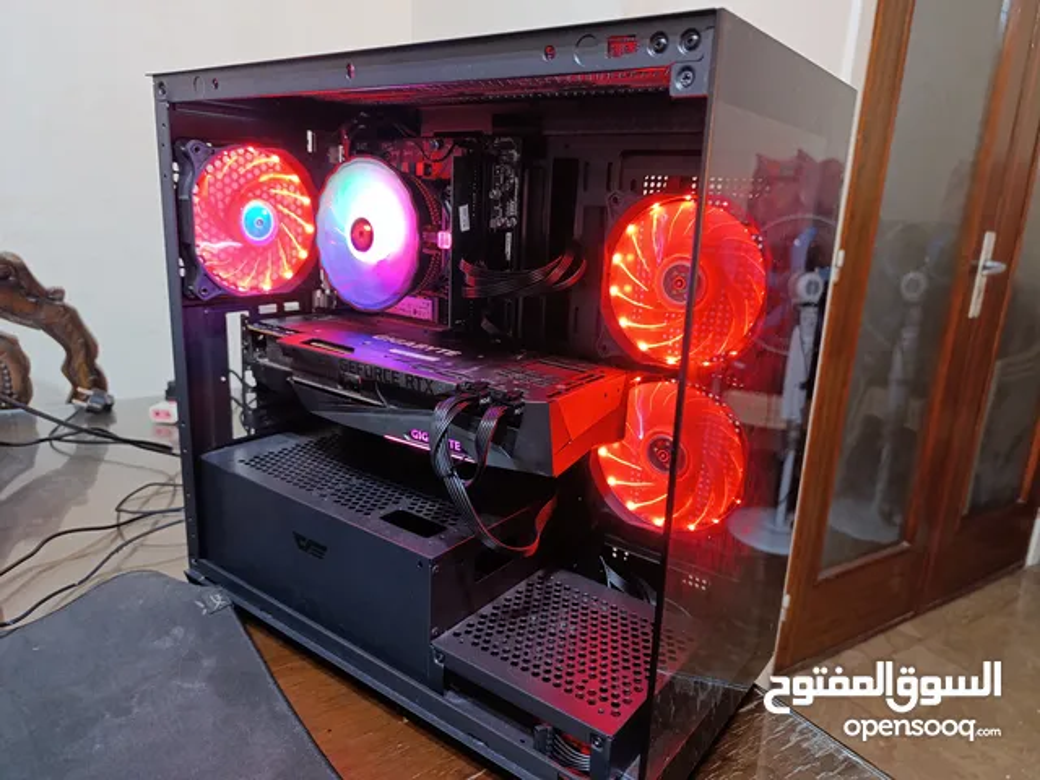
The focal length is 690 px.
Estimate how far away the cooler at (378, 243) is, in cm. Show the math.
Endpoints: (376, 157), (376, 312)
True size ≈ 12.9 cm
Size in the image = 312 - 157 = 155 px
Distance = focal length · true size / size in the image = 690 · 12.9 / 155 = 57.4 cm
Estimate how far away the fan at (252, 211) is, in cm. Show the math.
Endpoints: (252, 144), (252, 297)
True size ≈ 12.7 cm
Size in the image = 297 - 144 = 153 px
Distance = focal length · true size / size in the image = 690 · 12.7 / 153 = 57.3 cm
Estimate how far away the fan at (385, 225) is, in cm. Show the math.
Endpoints: (376, 157), (376, 312)
True size ≈ 12.9 cm
Size in the image = 312 - 157 = 155 px
Distance = focal length · true size / size in the image = 690 · 12.9 / 155 = 57.4 cm
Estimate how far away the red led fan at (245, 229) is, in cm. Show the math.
Endpoints: (252, 144), (252, 297)
True size ≈ 12.7 cm
Size in the image = 297 - 144 = 153 px
Distance = focal length · true size / size in the image = 690 · 12.7 / 153 = 57.3 cm
